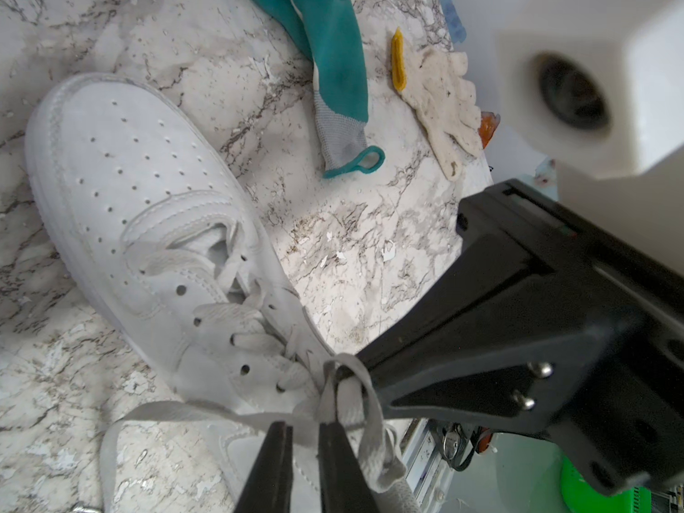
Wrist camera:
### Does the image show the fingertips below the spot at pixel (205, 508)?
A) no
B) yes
A)

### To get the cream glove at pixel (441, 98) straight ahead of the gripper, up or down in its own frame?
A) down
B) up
B)

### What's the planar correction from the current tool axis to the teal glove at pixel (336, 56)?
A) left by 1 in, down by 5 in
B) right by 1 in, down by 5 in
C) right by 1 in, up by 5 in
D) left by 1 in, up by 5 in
C)

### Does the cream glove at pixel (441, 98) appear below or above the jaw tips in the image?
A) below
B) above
B)

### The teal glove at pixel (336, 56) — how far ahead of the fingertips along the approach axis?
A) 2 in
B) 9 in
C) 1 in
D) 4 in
B)

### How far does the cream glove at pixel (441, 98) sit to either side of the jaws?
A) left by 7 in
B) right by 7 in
B)

